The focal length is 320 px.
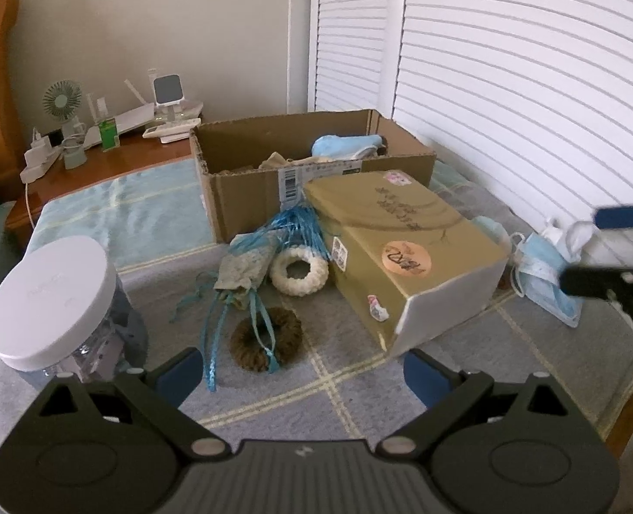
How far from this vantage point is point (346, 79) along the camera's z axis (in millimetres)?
681

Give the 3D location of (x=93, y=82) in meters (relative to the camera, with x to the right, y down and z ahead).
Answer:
(-0.584, -0.479, 0.619)

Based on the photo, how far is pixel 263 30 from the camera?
28.95 inches

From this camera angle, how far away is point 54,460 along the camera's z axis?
1.52 inches

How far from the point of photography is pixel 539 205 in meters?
0.31

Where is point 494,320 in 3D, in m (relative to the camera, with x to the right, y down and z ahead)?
(0.135, 0.046, 0.214)

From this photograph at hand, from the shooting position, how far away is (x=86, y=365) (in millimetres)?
137

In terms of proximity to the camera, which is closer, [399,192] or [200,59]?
[399,192]

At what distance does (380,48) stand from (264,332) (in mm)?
592

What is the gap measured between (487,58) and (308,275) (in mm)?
357

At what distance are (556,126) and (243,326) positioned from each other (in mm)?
366

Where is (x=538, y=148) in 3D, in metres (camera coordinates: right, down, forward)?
(0.255, -0.128, 0.292)

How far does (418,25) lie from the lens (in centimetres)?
38.9

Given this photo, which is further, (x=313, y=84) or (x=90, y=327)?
(x=313, y=84)

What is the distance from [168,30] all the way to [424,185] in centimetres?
79.4

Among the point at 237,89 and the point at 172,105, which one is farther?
the point at 237,89

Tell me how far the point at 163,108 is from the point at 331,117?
45.3cm

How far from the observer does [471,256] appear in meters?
0.18

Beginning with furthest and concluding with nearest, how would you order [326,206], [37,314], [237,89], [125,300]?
[237,89] > [326,206] > [125,300] > [37,314]

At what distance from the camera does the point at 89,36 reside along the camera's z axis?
1.752ft

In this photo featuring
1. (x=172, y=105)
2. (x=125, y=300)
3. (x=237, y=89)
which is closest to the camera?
(x=125, y=300)

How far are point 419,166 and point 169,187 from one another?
0.890 ft

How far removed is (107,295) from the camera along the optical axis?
143mm
